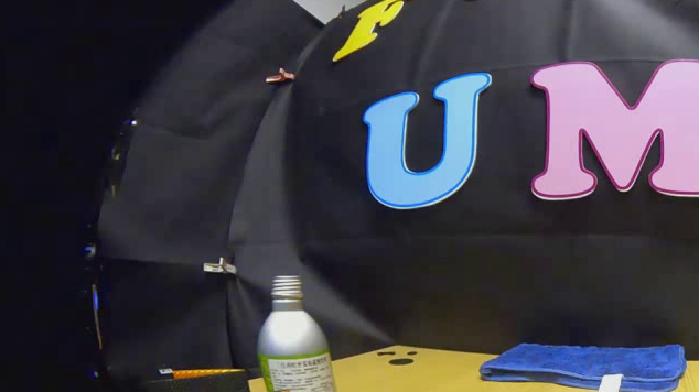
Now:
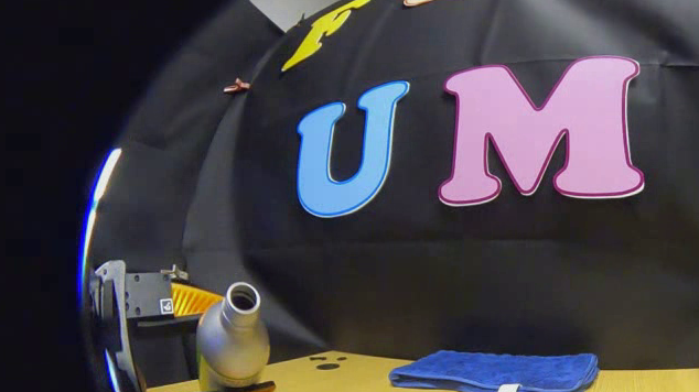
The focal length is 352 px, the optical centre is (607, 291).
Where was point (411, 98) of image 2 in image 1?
[494, 91]
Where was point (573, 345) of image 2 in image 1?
[655, 337]
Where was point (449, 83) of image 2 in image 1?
[536, 77]
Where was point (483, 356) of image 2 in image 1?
[569, 348]
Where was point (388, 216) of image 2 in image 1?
[473, 208]
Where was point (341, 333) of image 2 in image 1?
[411, 327]
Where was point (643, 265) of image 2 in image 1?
out of view
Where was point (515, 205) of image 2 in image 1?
[608, 200]
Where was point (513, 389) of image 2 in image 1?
[617, 379]
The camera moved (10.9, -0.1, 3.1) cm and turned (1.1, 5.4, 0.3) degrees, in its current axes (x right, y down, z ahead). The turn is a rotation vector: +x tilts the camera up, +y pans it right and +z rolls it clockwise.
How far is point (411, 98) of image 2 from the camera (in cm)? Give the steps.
In image 1: (494, 91)
Lens distortion: too large to triangulate
Depth: about 52.2 cm
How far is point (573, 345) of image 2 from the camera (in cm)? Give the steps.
In image 1: (655, 337)
Lens distortion: too large to triangulate
Depth: about 67.6 cm
